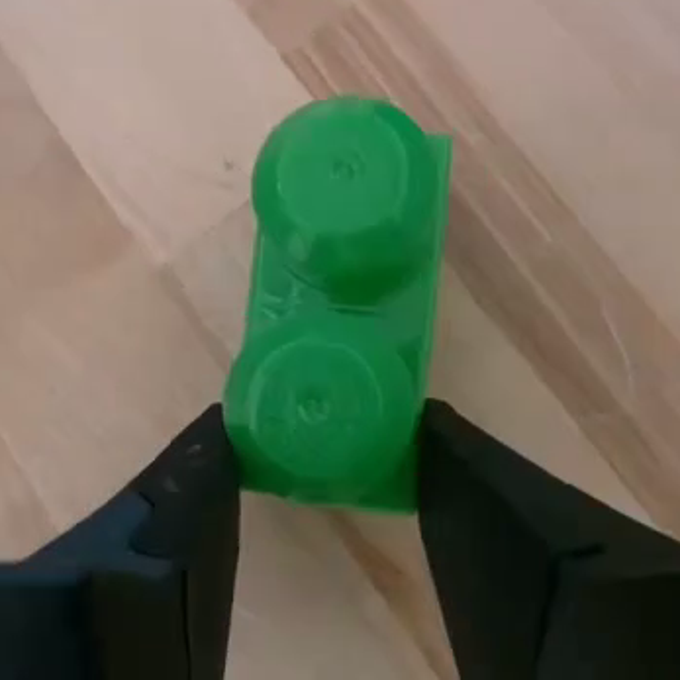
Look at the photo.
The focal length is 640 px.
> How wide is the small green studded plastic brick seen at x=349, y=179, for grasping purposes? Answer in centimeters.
2.9 cm.
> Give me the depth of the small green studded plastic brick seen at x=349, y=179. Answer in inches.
3.4 in.
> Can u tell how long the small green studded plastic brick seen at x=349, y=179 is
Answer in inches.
2.3 in.
